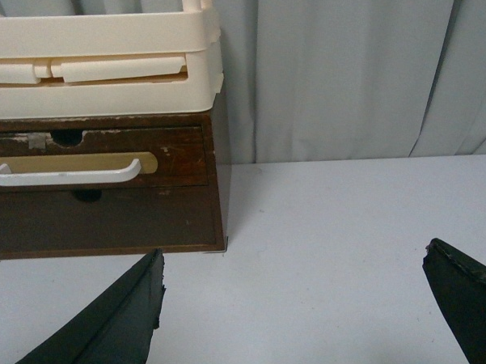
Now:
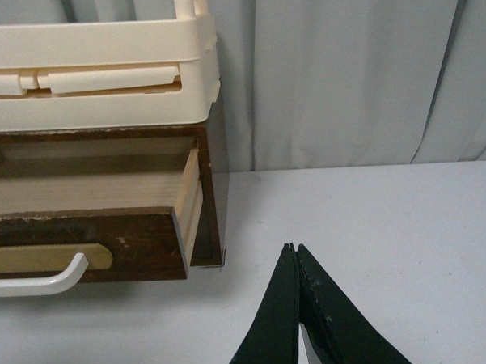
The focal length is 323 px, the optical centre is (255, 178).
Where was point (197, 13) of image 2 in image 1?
[203, 6]
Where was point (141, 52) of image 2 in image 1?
[150, 42]
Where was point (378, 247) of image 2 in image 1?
[375, 235]
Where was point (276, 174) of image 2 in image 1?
[277, 166]
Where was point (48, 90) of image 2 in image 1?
[61, 79]
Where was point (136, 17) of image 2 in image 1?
[142, 12]
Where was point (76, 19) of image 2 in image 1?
[85, 13]
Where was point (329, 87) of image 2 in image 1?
[329, 81]
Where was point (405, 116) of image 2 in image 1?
[403, 110]
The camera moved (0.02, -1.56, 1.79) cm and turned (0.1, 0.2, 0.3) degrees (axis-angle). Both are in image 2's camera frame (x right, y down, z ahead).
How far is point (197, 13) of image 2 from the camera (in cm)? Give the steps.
In image 1: (203, 6)
Lens distortion: small
With the camera's turn undone = (203, 6) rotated by (-0.1, -0.2, -0.3) degrees = (201, 7)
Shift in y = 7 - 13 = -6 px, too small to triangulate
Estimated depth: about 35.2 cm
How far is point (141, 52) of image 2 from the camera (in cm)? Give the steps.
In image 1: (150, 42)
Lens distortion: small
With the camera's turn undone = (150, 42) rotated by (-0.1, -0.2, -0.3) degrees = (148, 43)
Shift in y = 43 - 52 = -9 px, too small to triangulate
Estimated depth: about 31.4 cm
